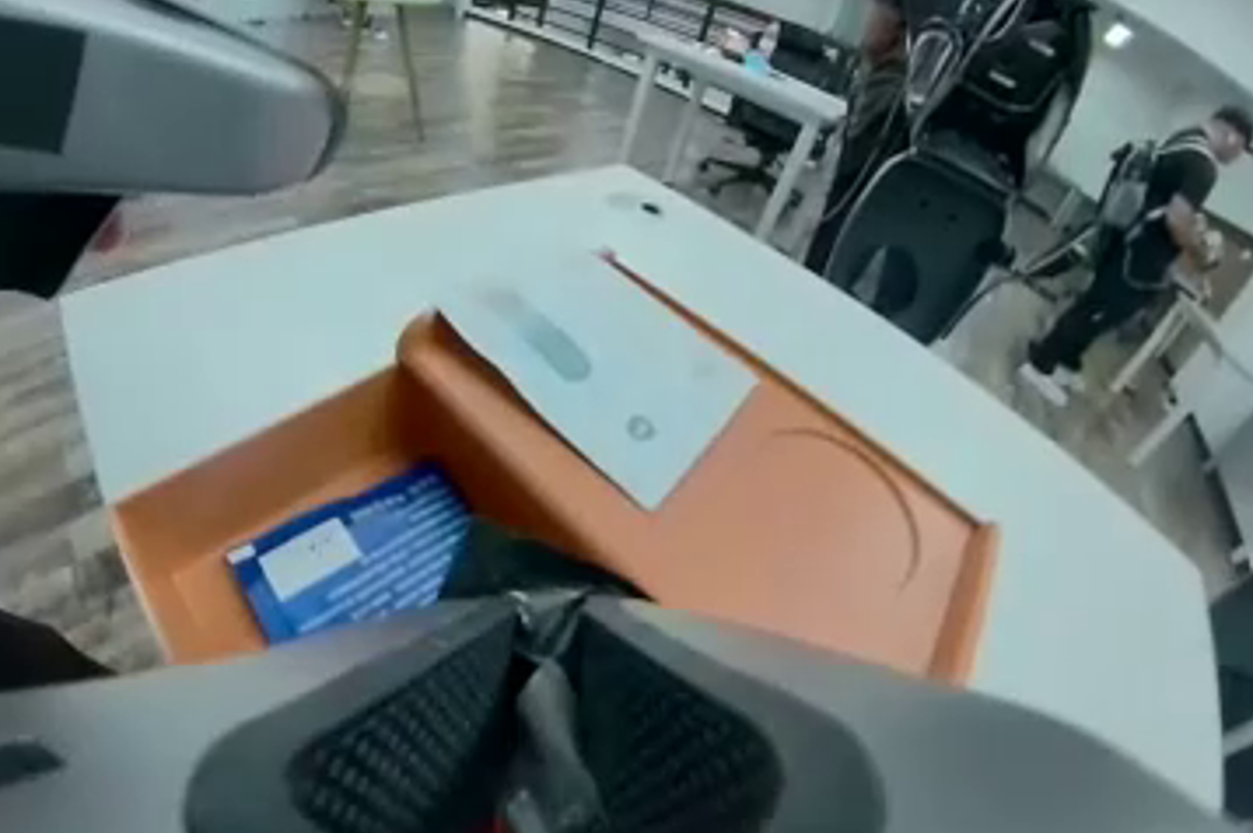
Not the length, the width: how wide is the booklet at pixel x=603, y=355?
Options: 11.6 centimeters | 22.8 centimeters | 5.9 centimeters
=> 11.6 centimeters
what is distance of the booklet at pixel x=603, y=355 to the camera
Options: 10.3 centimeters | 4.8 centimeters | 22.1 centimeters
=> 22.1 centimeters
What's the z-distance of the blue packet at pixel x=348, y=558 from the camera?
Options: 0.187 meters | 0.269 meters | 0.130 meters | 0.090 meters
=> 0.187 meters
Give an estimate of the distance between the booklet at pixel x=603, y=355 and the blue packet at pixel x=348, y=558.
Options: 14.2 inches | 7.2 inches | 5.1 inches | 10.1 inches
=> 5.1 inches
